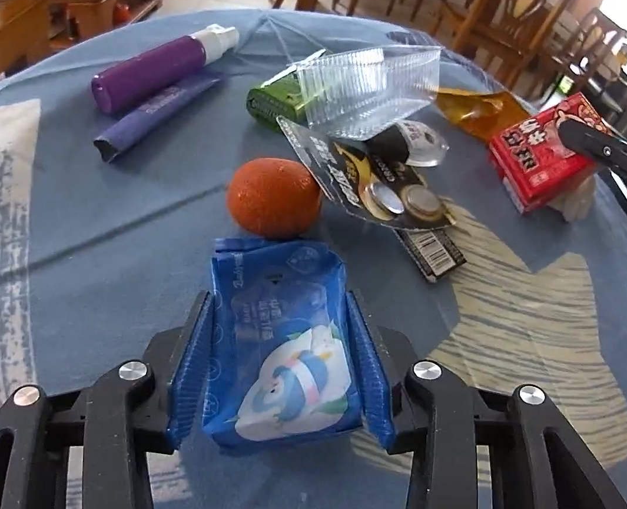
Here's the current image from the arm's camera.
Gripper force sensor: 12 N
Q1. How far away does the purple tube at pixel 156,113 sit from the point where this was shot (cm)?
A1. about 16.6 centimeters

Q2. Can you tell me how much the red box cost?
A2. I can't tell what the red box cost from the photo.

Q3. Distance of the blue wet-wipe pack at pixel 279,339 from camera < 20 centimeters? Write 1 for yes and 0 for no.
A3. 1

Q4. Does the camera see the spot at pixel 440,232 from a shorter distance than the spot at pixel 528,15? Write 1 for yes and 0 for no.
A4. 1

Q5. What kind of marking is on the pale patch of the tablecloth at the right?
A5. thin dark wavy lines

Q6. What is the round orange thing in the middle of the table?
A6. It looks like an orange or a similar citrus fruit.

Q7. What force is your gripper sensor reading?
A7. My gripper force sensor reads 12 N.

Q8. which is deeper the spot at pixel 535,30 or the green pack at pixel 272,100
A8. the spot at pixel 535,30

